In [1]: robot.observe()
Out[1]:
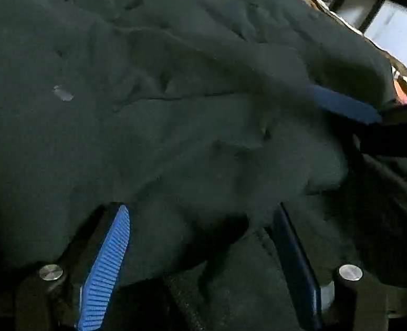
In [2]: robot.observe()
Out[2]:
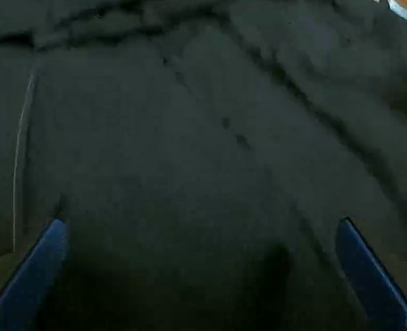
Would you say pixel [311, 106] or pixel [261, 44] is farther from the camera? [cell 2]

Pixel [261, 44].

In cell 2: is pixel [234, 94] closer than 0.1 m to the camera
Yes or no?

No.

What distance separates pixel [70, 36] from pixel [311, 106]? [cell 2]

0.211 m.

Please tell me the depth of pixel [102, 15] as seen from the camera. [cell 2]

0.271 m.

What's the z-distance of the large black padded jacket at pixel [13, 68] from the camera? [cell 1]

0.152 m.

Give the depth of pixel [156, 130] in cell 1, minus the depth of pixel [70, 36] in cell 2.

-0.079 m.

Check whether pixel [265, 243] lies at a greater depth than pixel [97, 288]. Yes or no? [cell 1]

Yes.

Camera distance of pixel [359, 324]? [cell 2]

0.134 m.

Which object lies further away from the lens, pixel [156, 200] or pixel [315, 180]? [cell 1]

Pixel [315, 180].

